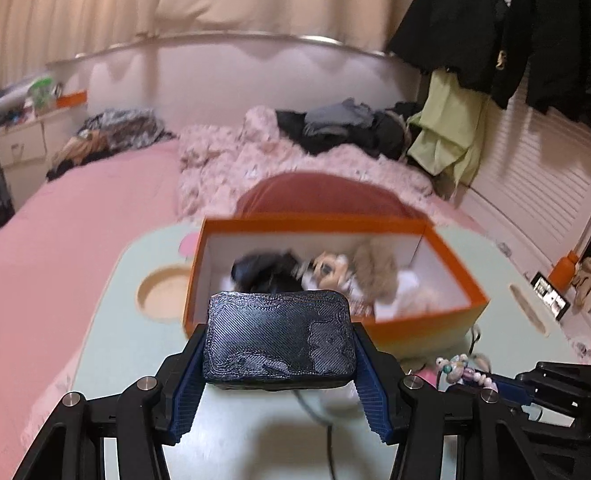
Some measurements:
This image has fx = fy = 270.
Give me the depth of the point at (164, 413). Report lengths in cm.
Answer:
6.0 cm
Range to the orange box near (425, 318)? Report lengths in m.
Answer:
0.173 m
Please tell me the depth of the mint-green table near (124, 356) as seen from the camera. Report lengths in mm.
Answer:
185 mm
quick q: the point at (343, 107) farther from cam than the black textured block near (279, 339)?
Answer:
Yes
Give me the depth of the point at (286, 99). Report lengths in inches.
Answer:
50.4 in
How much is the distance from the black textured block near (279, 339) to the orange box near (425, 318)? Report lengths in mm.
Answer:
127 mm
